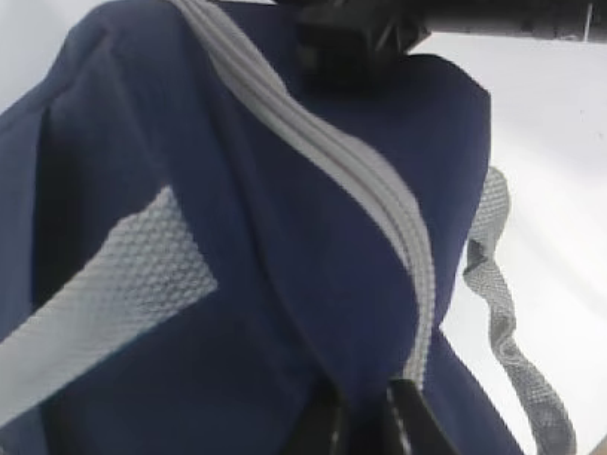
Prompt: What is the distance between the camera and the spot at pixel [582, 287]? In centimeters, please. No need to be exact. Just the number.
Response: 42

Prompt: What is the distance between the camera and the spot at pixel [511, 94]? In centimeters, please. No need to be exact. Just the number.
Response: 43

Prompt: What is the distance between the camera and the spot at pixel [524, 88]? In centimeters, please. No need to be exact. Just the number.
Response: 43

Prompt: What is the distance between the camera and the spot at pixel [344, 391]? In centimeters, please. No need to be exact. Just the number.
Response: 11

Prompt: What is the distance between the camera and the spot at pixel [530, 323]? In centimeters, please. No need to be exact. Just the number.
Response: 41

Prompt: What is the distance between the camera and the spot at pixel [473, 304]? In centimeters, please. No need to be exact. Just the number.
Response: 40

